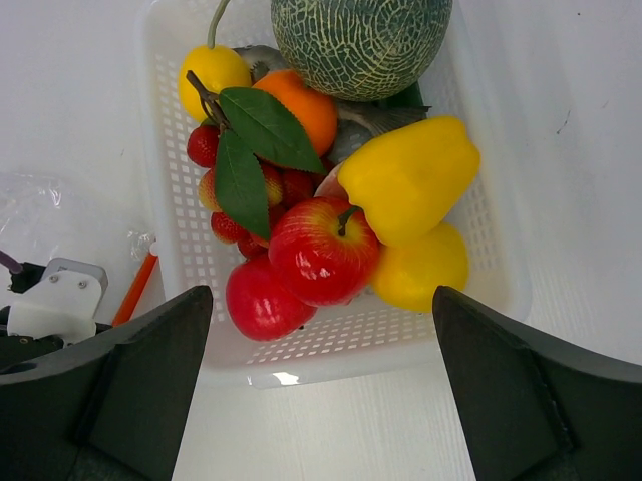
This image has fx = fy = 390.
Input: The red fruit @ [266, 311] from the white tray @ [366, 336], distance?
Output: 8.2 centimetres
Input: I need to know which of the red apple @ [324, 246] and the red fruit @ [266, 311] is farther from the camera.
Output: the red fruit
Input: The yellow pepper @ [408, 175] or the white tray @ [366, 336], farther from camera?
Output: the white tray
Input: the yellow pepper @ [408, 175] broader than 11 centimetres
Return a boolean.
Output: false
